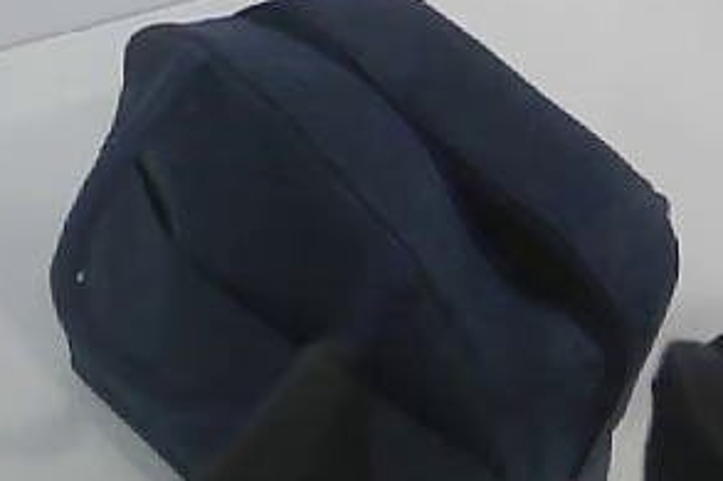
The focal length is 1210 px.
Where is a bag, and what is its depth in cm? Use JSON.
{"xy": [363, 203], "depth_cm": 38.7}
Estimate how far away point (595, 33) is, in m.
0.839
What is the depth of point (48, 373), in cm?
52.3
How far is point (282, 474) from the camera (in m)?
0.091
